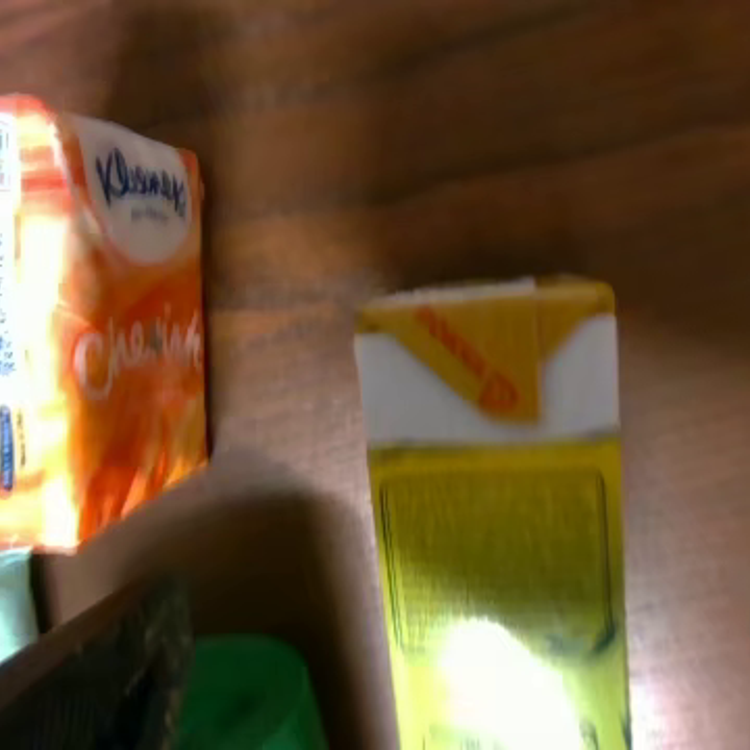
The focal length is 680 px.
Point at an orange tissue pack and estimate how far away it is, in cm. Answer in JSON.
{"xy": [67, 313], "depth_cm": 10.9}
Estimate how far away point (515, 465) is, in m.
0.098
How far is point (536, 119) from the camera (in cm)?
14.6
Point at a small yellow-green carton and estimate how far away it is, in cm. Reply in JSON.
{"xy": [494, 519], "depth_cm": 10.0}
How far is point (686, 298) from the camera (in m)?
0.148
